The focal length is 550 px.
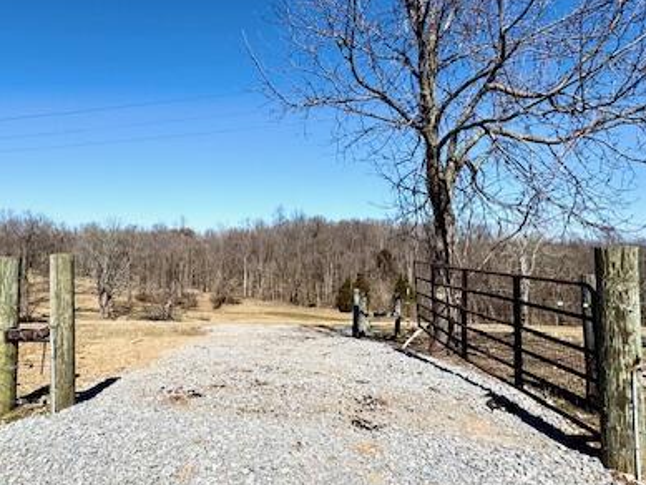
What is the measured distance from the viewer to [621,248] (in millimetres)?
4771

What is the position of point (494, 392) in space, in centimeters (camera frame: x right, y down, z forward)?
(193, 171, 672)

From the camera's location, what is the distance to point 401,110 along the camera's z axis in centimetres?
986

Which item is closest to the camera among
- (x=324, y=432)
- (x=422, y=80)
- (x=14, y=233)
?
(x=324, y=432)

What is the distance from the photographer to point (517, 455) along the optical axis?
485cm

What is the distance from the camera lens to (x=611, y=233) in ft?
29.1

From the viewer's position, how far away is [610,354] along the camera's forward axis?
4808 millimetres

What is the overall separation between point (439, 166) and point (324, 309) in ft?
119

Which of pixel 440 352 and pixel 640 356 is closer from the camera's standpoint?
pixel 640 356

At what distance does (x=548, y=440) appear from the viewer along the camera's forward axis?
523 centimetres

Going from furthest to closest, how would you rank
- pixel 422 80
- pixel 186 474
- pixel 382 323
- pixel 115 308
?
pixel 115 308
pixel 382 323
pixel 422 80
pixel 186 474

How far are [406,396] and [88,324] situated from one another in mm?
11380

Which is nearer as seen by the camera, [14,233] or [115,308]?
[115,308]

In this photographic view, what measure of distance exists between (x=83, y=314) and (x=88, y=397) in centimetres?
2153

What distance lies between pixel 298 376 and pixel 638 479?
3812mm

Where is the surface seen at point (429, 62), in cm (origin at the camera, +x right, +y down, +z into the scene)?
(180, -312, 948)

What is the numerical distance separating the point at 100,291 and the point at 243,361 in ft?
61.0

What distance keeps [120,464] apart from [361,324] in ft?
28.8

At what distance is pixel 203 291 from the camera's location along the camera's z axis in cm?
5155

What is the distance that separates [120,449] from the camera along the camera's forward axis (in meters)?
4.56

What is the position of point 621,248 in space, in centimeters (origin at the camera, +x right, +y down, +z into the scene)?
(240, 3, 477)

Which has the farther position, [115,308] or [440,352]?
[115,308]

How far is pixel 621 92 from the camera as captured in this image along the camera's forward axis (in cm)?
781
